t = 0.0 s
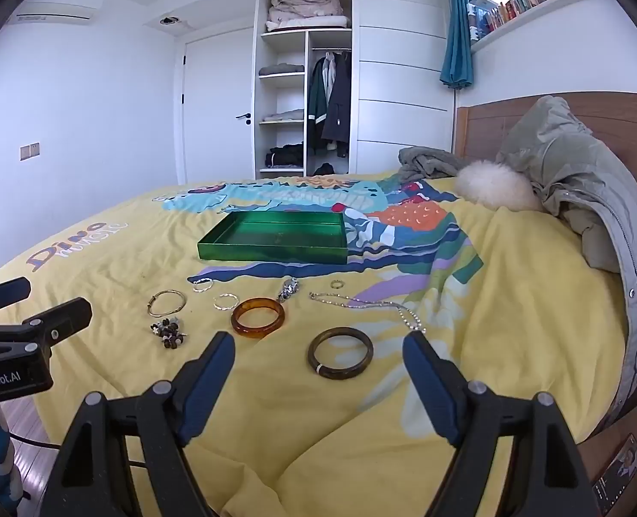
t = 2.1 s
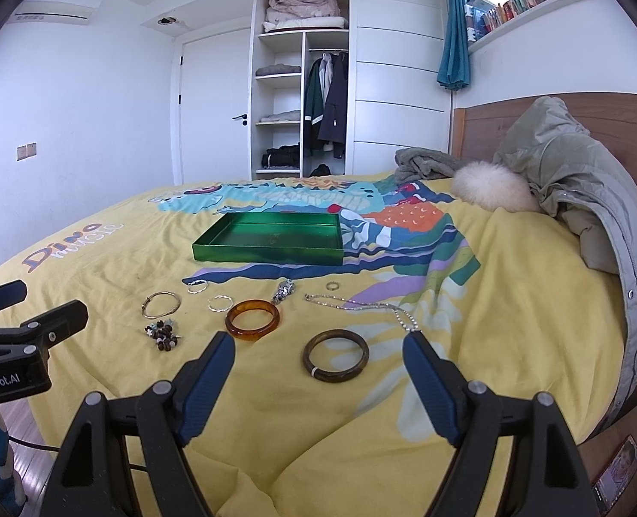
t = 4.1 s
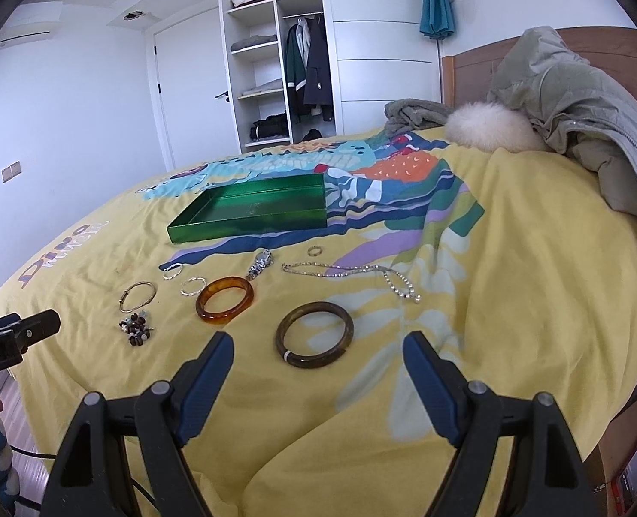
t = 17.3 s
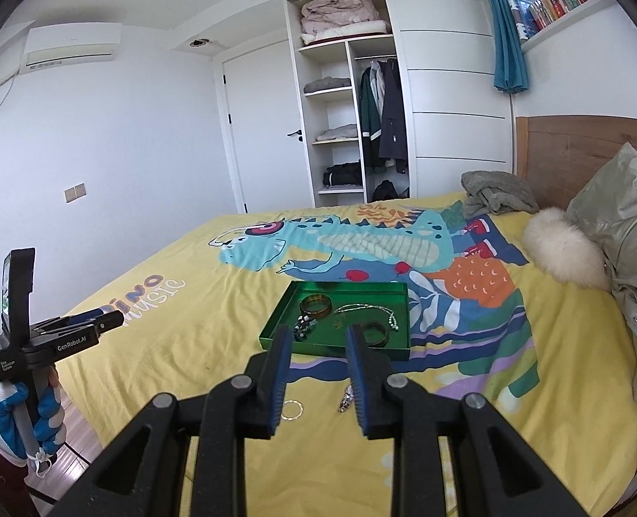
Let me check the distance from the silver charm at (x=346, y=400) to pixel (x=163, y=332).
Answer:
49.8 cm
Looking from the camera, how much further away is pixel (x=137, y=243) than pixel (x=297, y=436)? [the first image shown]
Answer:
37.2 cm
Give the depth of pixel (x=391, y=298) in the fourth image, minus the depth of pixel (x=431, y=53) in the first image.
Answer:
-67.6 cm
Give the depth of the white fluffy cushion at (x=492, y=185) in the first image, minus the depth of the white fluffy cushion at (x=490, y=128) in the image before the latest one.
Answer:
10.2 cm
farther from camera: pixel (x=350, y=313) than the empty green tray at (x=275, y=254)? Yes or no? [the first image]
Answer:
No
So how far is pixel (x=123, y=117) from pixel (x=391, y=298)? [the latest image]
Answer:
222.8 cm
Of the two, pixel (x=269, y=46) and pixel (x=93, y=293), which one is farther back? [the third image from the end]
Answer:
Pixel (x=269, y=46)
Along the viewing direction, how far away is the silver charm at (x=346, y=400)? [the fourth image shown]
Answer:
39.2 cm
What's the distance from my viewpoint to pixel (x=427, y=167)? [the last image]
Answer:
153.7 cm
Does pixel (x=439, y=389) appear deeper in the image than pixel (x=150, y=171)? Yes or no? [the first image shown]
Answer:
No
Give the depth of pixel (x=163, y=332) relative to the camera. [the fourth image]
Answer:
59.1 cm
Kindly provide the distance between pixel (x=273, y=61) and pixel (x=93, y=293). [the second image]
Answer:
231.4 cm
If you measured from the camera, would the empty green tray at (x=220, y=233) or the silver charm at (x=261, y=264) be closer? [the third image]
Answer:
The silver charm
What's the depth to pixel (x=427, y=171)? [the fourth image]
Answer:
154.9 cm
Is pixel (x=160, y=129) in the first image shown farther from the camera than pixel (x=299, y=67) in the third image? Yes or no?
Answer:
Yes
